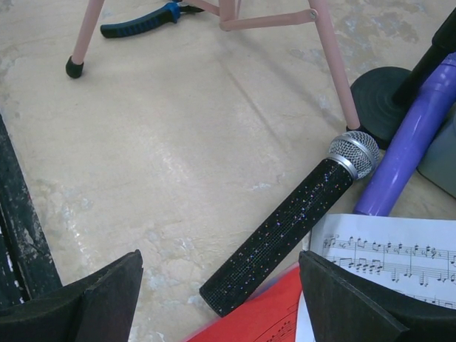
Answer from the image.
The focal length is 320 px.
For the purple microphone to be deleted by the crop, which half of the frame should be trimmed off, right or left?
=> Right
Coming at the purple microphone from the side opposite the gripper: is that from the left or right in the image?
=> Right
